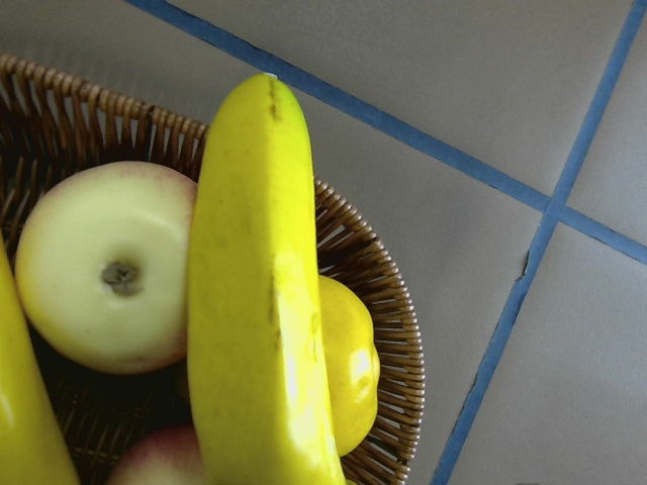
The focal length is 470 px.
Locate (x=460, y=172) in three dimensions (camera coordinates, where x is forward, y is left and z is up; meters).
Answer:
(0.260, -0.076, 0.038)

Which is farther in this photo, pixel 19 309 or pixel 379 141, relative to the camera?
pixel 379 141

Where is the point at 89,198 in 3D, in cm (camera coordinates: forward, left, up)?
(15.8, 7.9, 1.4)

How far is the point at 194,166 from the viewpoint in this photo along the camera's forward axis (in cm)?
20.3

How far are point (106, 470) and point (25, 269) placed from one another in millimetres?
117

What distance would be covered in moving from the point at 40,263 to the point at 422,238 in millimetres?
181

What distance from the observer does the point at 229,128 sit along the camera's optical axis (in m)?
0.158

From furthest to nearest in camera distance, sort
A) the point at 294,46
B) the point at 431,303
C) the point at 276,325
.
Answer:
the point at 431,303 → the point at 294,46 → the point at 276,325

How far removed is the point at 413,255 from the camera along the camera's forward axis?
258 mm

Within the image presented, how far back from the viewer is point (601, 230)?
10.94 inches

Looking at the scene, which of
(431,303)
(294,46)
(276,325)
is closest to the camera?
(276,325)

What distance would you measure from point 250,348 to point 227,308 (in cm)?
1.4

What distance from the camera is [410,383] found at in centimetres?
21.7

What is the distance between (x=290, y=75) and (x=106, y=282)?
5.62 inches

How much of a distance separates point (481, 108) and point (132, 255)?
0.200 meters

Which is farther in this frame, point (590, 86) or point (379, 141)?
point (590, 86)

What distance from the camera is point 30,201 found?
0.213m

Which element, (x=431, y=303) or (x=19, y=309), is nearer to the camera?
(x=19, y=309)

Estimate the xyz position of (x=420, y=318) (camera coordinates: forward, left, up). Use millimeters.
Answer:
(261, -53, -43)

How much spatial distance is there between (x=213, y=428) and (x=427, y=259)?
0.511 ft

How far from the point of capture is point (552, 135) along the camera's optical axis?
27.0 centimetres

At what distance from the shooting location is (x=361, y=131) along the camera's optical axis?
24.9cm

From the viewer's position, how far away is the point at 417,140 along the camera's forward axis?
0.836 feet
